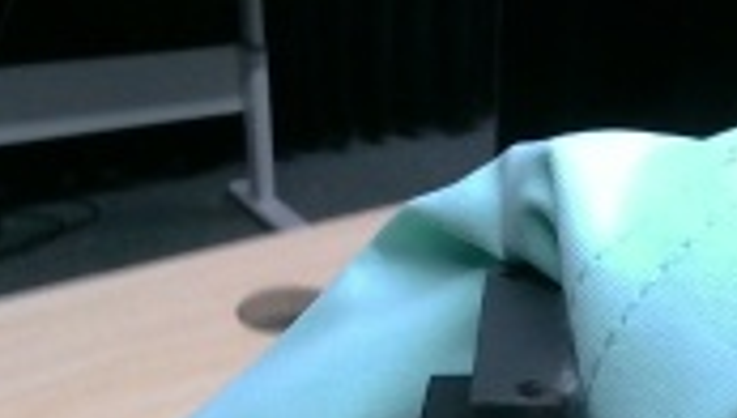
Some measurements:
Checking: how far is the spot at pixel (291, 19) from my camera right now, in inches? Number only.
98.0
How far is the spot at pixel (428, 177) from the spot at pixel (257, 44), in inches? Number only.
24.7
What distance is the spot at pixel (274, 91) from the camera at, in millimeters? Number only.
2544
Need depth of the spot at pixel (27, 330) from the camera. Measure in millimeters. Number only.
469
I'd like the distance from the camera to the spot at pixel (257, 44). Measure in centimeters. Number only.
212.0
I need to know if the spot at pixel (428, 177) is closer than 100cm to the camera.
No
